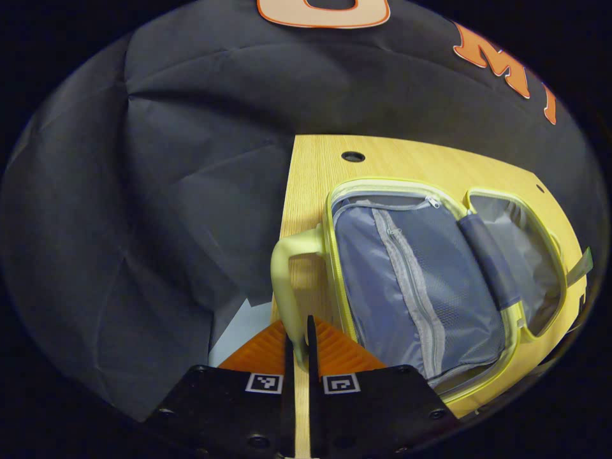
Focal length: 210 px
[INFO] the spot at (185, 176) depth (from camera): 0.457 m
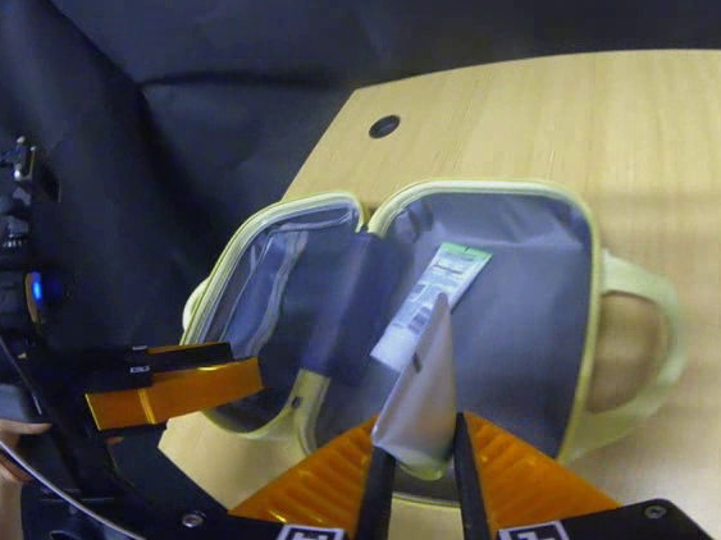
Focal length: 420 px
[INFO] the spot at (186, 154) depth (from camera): 0.814 m
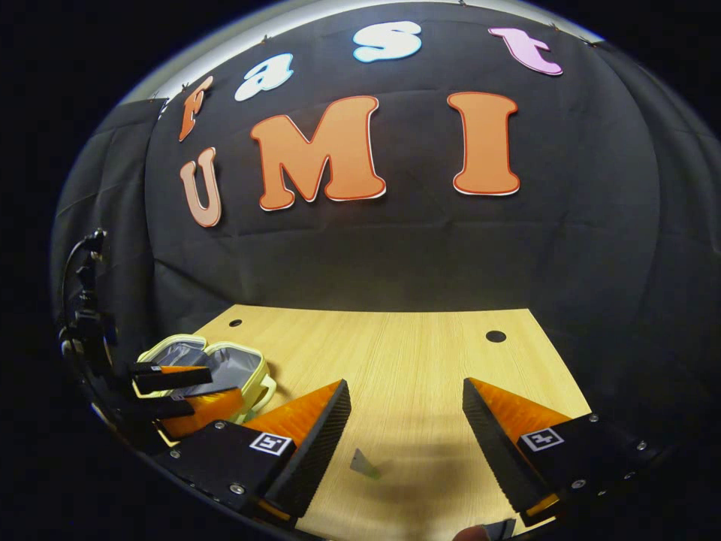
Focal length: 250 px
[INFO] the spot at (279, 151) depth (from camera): 0.554 m
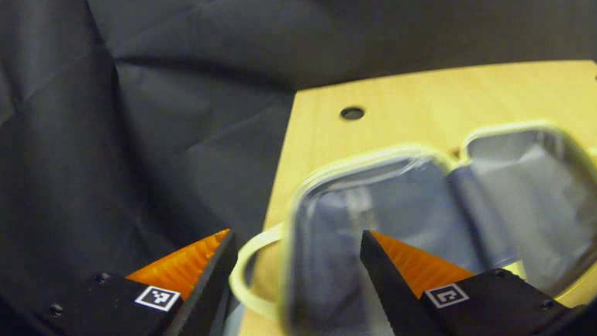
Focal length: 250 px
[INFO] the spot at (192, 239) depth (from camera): 0.678 m
